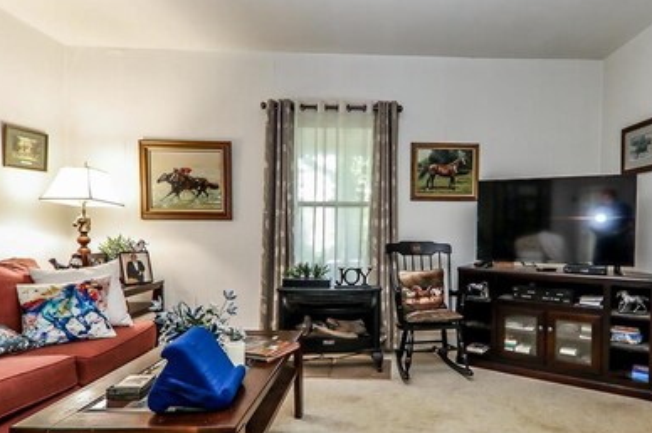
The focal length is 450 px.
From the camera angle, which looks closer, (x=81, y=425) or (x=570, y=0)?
(x=81, y=425)

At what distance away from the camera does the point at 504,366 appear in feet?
11.1

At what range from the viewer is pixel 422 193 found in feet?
13.6

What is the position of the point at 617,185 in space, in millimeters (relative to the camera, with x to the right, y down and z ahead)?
(2116, -225, 3025)

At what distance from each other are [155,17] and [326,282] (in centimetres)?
238

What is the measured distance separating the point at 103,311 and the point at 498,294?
282 cm

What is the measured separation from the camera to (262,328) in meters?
4.08

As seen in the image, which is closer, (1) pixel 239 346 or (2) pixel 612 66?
(1) pixel 239 346

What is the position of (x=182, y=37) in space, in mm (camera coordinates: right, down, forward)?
(-1138, -1461, 4081)

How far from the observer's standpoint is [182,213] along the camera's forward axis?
432 centimetres

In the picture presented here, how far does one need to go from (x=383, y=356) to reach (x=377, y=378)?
542 millimetres

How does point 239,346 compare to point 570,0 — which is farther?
point 570,0

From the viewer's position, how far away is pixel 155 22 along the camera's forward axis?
3.81m

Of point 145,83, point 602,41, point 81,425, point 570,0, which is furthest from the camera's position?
point 145,83

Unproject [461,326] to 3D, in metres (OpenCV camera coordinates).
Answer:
(1.10, 0.89, 3.50)

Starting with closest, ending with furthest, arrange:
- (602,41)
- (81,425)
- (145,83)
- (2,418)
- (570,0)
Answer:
(81,425) → (2,418) → (570,0) → (602,41) → (145,83)

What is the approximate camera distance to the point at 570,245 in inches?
128

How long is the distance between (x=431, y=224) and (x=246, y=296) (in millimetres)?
1827

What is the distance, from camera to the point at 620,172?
357 centimetres

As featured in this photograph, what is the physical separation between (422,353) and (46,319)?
2779 mm

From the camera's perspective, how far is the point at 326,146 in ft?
13.8

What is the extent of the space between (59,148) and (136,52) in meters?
1.06

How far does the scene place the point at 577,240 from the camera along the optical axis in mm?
3215
